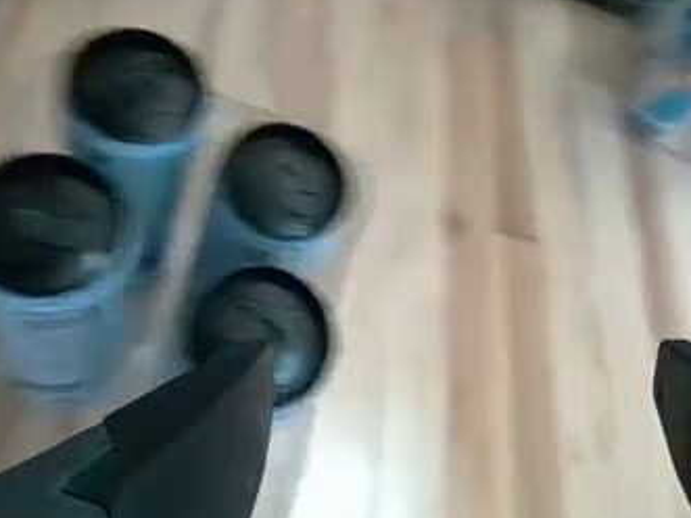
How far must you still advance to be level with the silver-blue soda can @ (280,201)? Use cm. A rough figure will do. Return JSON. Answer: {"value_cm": 16}
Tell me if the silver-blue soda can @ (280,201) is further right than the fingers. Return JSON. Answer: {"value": false}
